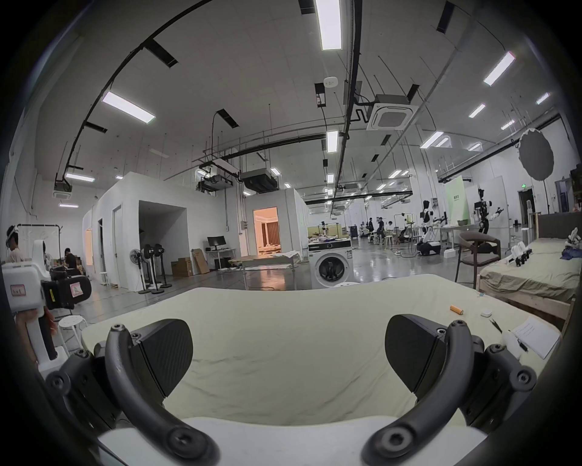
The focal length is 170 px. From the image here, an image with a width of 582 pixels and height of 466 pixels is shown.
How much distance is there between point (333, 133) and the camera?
3.83m

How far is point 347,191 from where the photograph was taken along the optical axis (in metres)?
8.70

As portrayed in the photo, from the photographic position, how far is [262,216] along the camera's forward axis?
7.91m

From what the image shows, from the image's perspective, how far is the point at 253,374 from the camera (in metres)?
0.39

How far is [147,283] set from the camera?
3.78 m

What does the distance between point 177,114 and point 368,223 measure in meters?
9.21

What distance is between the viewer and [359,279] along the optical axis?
3.14m

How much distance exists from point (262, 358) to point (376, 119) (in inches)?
170.39

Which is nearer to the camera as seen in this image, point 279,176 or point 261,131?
point 261,131

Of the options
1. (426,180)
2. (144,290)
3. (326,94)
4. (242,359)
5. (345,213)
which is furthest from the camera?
(345,213)

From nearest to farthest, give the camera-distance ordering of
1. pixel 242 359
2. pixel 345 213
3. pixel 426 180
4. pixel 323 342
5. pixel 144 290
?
pixel 242 359 → pixel 323 342 → pixel 144 290 → pixel 426 180 → pixel 345 213

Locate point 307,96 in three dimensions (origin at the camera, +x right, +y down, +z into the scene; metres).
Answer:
(0.528, -4.420, 4.398)

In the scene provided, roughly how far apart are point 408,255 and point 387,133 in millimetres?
5856

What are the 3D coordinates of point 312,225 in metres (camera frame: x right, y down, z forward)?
(1.097, -0.378, 8.726)

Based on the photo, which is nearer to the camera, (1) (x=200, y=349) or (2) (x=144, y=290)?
(1) (x=200, y=349)

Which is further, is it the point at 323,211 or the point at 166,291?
the point at 323,211

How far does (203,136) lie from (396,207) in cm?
959.7

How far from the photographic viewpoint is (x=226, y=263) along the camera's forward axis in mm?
6277

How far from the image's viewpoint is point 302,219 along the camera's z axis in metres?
8.18

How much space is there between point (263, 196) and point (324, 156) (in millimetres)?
4059

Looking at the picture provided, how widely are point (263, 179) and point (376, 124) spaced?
4432 millimetres

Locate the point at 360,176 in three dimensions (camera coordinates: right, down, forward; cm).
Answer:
(409.1, -334.9, 928.8)

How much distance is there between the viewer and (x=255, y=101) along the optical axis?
4408mm
